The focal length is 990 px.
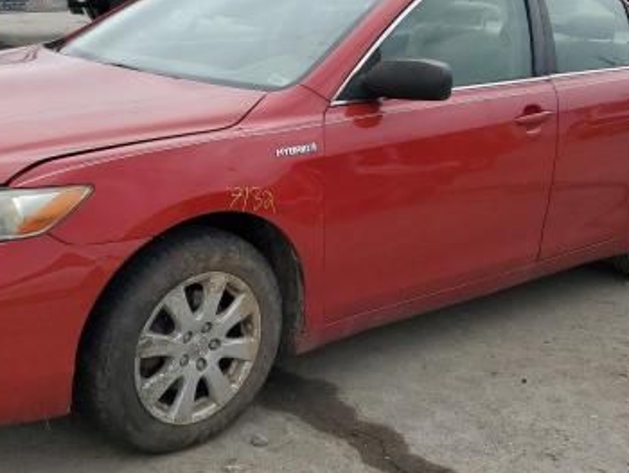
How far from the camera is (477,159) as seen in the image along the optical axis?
382 cm

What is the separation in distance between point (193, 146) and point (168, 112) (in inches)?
7.3

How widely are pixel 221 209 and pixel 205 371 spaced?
0.53 metres

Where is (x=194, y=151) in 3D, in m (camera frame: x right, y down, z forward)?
(-0.36, -0.26, 2.99)

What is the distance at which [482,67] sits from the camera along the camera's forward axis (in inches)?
157

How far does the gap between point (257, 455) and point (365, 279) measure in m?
0.74

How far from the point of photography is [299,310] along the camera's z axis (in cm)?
343

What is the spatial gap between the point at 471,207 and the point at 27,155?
1.80 m

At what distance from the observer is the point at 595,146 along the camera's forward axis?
4383mm

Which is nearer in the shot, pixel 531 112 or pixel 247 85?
pixel 247 85

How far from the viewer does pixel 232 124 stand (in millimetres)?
3125

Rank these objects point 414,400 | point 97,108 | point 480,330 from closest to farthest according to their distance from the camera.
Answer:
point 97,108
point 414,400
point 480,330

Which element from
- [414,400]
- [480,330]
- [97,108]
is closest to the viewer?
[97,108]

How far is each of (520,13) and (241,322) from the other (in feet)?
6.19

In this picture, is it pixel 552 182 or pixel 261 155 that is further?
pixel 552 182

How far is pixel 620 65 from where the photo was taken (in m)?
4.60

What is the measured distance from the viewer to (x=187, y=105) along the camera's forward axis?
3.18 meters

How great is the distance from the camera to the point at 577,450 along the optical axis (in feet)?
11.3

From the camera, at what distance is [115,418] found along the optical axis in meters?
2.98

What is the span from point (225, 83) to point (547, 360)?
5.90 feet

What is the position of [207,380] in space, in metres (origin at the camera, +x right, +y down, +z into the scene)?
(-0.34, 0.46, 3.20)

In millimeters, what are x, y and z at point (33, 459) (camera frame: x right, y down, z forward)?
(-890, 705, 3134)

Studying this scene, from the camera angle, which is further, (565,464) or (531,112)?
(531,112)
